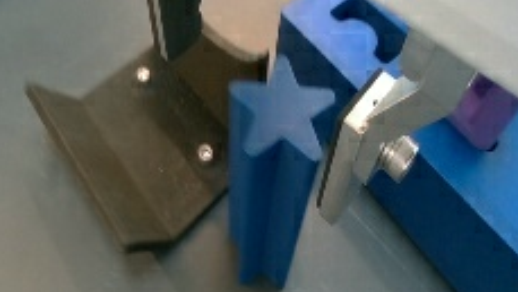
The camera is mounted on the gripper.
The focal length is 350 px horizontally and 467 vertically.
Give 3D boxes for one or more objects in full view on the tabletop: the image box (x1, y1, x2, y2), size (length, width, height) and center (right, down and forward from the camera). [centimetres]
- blue star-shaped block: [231, 57, 335, 287], [4.0, 3.9, 9.9], [0.5, 2.5, 18.0] cm

